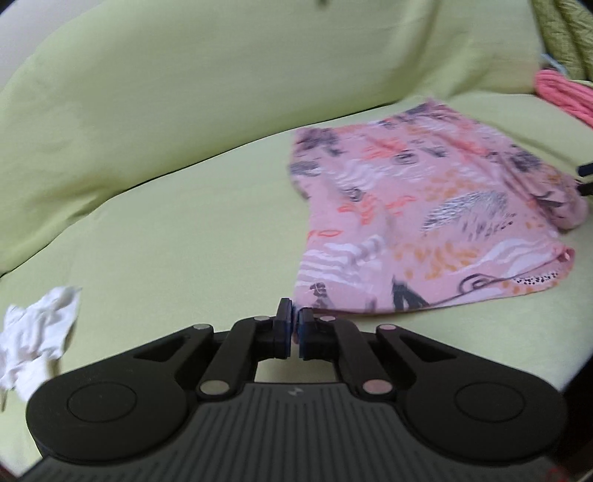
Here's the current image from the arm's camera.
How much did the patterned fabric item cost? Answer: I can't tell its price from the photo.
which is nearer, the spot at (149, 53) or the spot at (138, 178) Answer: spot at (149, 53)
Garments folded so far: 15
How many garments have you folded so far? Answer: I have folded 15 garments so far.
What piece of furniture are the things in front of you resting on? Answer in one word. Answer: Sofa
How much farther off is the yellow-green sofa near (178, 230) than the pink printed garment near (418, 222) in meters? Answer: 0.091
Find the real distance, not the image one, between the spot at (370, 362) and the yellow-green sofa near (178, 230). I need it in meters. Answer: 0.338
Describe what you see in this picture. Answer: A black gripper is at a pink printed piece of fabric lying on a pale green sofa, with a crumpled white item off to the left and something bright pink at the upper right.
